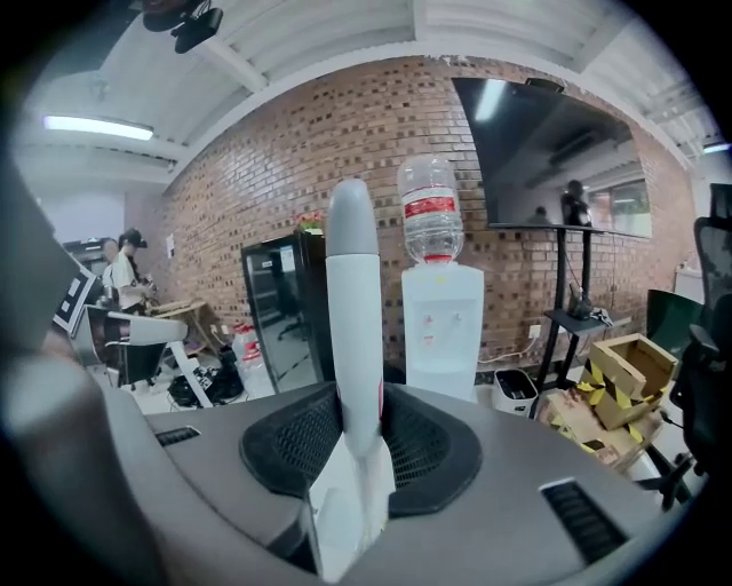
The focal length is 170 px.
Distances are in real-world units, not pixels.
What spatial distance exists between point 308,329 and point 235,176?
160.1 cm

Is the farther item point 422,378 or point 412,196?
point 422,378

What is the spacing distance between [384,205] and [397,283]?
485mm

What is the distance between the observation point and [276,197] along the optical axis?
114.7 cm

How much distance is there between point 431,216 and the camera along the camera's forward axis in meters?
0.613

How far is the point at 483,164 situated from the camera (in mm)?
505

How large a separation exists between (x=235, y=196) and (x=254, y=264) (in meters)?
1.058

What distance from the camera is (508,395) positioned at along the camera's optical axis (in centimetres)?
73.3

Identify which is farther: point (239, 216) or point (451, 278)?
point (239, 216)

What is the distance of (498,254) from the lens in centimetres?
88.9

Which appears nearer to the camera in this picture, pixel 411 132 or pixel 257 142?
pixel 411 132

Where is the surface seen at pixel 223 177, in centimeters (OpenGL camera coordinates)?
(-138.6, 109.9, -124.0)

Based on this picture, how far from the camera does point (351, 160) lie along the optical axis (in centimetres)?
97.3

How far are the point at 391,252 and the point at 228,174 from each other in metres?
1.725

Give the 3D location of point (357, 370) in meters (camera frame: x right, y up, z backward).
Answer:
(-0.003, -0.036, -0.073)

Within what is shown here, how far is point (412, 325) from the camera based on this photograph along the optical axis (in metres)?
0.680

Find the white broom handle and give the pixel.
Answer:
(352, 299)

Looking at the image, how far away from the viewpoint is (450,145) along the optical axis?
2.696 ft
